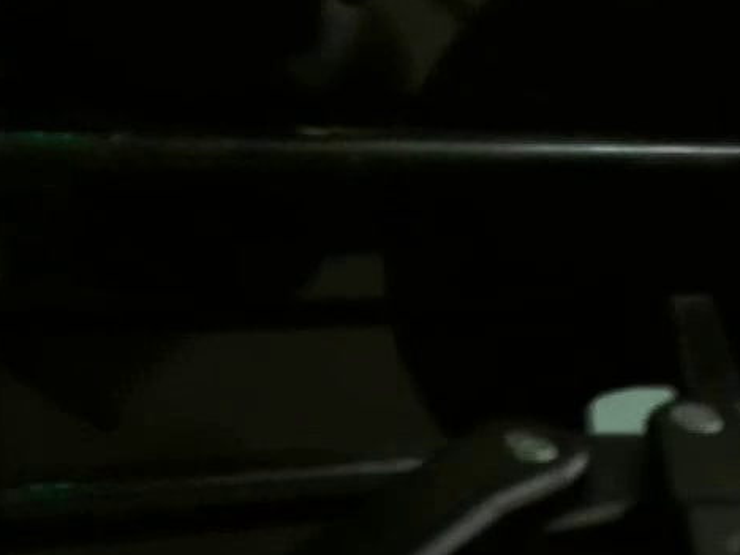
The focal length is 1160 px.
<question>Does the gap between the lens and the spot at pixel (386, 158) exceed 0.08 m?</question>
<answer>Yes.</answer>
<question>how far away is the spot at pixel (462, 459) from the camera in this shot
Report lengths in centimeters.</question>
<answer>12.0 cm.</answer>
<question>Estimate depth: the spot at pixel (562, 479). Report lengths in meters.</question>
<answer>0.115 m.</answer>
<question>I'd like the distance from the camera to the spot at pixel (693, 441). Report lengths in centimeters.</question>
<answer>12.0 cm.</answer>
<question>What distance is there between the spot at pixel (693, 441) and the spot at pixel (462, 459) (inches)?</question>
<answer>1.0 in.</answer>
